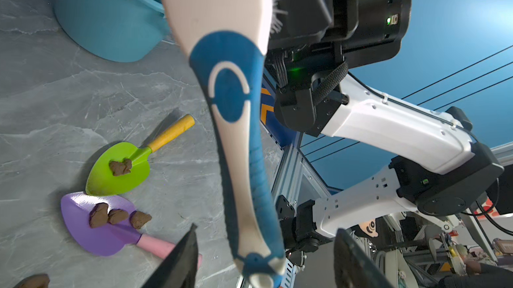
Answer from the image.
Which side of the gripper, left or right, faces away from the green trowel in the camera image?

right

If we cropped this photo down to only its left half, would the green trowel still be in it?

yes

